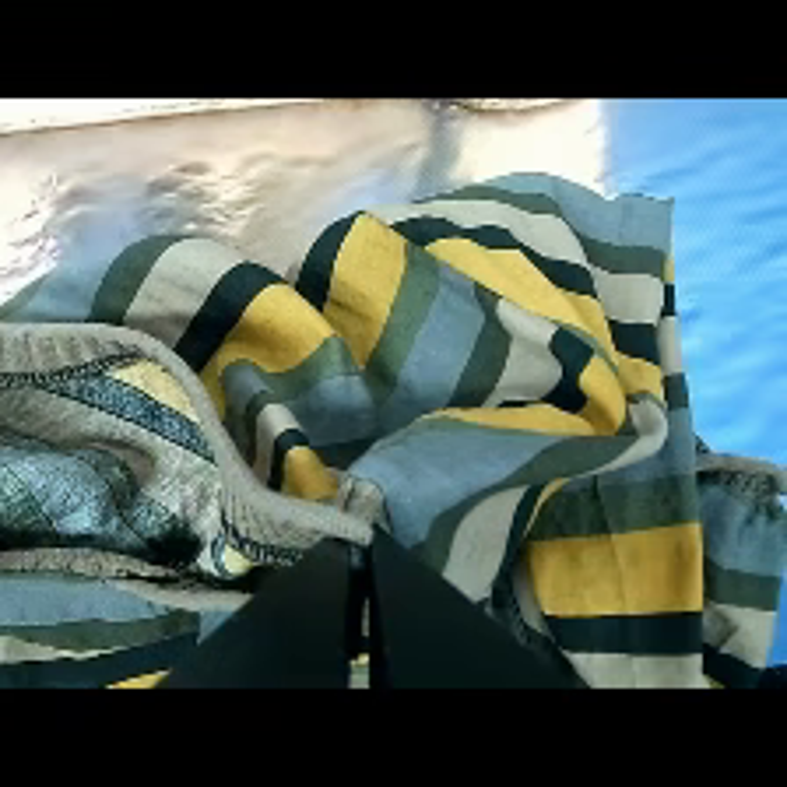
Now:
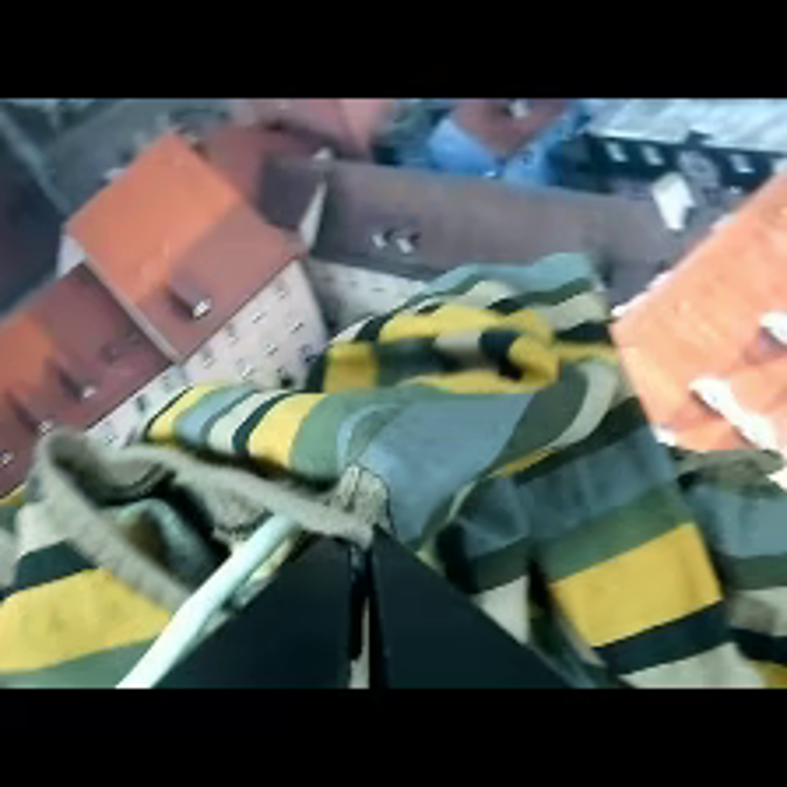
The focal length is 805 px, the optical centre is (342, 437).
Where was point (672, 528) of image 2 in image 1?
[675, 522]
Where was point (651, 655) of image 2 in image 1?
[603, 641]
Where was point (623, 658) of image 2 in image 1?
[571, 635]
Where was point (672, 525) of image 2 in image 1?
[676, 519]
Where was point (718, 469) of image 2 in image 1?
[739, 475]
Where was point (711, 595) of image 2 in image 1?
[691, 602]
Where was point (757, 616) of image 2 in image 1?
[717, 631]
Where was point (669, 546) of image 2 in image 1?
[665, 539]
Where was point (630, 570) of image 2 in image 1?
[615, 552]
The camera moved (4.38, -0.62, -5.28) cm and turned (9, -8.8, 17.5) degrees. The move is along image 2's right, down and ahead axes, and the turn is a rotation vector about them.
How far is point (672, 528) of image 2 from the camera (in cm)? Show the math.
In image 1: (675, 522)
Lens distortion: small
Without the rotation = (675, 522) rotated by (-9, 8.8, -17.5) degrees = (870, 527)
Shift in x = 870 - 672 = 198 px
Pixels from centre = 870 - 342 = 528 px
Depth = (focal length * move right - pixels from centre * move ahead) / shift = (805 * 4.38 - 528 * (-5.28)) / 198 = (3525.9 - (-2787.84)) / 198 = 6313.74 / 198 = 31.9 cm
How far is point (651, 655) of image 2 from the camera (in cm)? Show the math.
In image 1: (603, 641)
Lens distortion: small
Without the rotation = (603, 641) rotated by (-9, 8.8, -17.5) degrees = (841, 680)
Shift in x = 841 - 651 = 190 px
Pixels from centre = 841 - 342 = 499 px
Depth = (focal length * move right - pixels from centre * move ahead) / shift = (805 * 4.38 - 499 * (-5.28)) / 190 = (3525.9 - (-2634.72)) / 190 = 6160.62 / 190 = 32.4 cm
